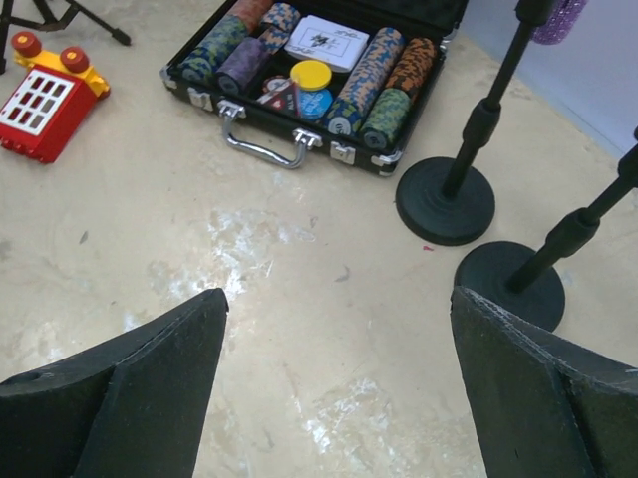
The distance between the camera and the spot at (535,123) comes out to 537 mm.
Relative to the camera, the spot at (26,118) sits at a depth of 482 mm.
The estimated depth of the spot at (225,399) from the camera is 383 mm.
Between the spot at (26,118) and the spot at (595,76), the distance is 668 mm.
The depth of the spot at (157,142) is 515 mm.
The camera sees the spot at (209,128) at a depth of 525 mm.
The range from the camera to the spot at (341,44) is 556 mm.
